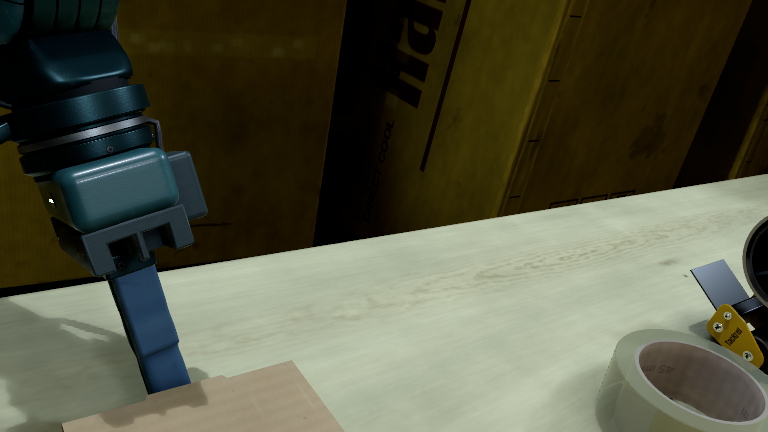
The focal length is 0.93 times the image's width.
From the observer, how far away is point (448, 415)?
44.3 centimetres

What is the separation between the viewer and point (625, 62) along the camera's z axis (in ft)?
5.11

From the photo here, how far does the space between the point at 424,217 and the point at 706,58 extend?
780 mm

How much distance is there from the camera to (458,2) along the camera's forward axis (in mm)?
1604

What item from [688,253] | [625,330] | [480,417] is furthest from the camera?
[688,253]

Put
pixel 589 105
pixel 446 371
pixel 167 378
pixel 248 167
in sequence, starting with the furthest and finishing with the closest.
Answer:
pixel 248 167 > pixel 589 105 > pixel 446 371 > pixel 167 378

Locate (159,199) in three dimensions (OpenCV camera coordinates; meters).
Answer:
(-0.102, -0.007, 0.324)

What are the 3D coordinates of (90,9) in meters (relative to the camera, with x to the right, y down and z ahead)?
(-0.139, -0.098, 0.338)

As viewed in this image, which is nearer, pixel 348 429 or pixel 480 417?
pixel 348 429

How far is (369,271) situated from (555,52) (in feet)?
3.20

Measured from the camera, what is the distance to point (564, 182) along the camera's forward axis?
163.0cm

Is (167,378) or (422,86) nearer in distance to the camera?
(167,378)

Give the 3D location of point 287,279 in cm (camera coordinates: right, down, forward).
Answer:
(-7.5, 4.9, 55.4)

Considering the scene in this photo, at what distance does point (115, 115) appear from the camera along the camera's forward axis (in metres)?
0.34

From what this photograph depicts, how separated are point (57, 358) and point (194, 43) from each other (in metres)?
1.14

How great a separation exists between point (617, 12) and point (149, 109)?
38.78 inches

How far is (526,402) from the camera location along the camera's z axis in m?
0.47

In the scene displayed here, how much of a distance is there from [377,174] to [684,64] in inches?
31.14

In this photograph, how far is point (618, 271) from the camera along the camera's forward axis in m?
0.66

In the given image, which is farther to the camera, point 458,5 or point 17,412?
point 458,5

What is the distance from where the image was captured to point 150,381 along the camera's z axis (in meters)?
0.37

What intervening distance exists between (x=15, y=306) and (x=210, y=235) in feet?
4.04

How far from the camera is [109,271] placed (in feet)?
1.03
